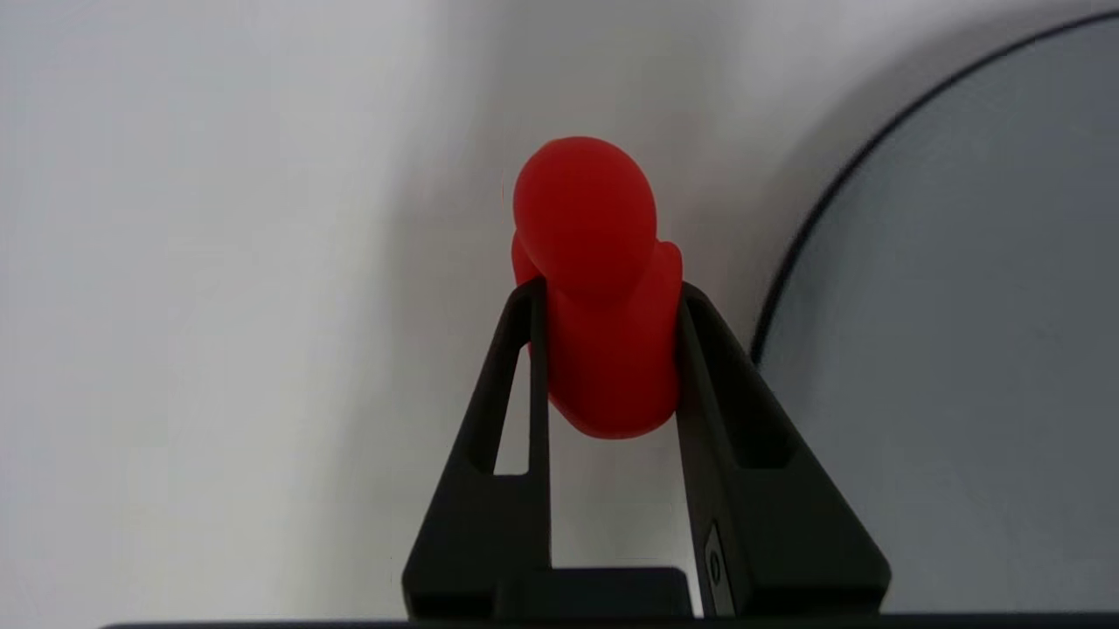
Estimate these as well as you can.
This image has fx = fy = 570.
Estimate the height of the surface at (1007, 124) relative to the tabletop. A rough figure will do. Around 18mm.
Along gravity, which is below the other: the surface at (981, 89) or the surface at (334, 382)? The surface at (334, 382).
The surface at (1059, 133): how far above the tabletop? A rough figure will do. Around 15mm.
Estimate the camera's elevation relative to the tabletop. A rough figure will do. Around 161mm.
